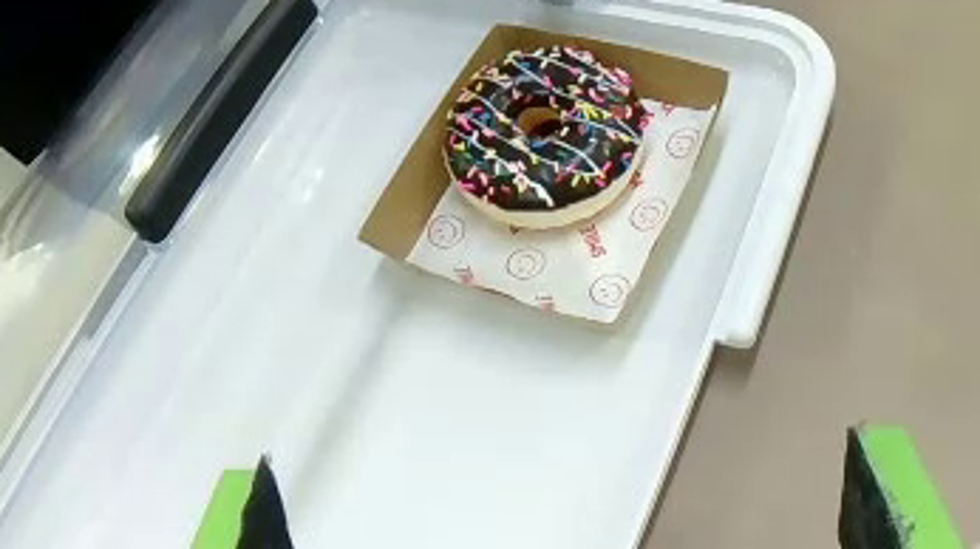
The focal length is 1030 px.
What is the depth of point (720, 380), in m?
0.424
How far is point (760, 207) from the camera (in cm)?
43.8
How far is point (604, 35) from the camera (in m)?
0.523
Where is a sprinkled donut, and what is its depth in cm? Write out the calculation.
Pixel: (545, 128)
Edge pixels: (464, 96), (623, 176)
Size in pixels = sqrt((623 - 464)^2 + (176 - 96)^2) = 178 px
Real size ≈ 8.7 cm
Distance from the camera = focal length * real size / size in pixels = 1030 * 8.7 / 178 = 50.3 cm
